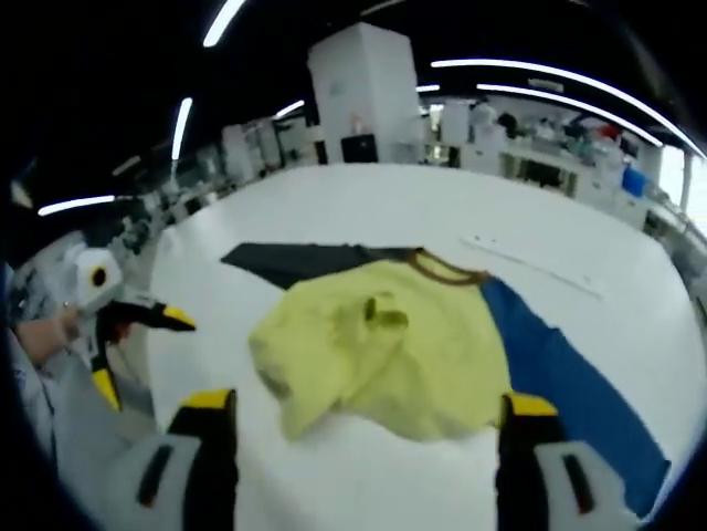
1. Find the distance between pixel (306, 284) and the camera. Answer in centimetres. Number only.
35.2
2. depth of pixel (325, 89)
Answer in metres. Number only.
2.198
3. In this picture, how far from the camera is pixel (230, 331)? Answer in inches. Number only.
12.1
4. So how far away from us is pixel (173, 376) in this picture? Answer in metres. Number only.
0.244
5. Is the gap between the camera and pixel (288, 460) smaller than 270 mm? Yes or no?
Yes.
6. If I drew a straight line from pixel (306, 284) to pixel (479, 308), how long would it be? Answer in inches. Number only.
9.9
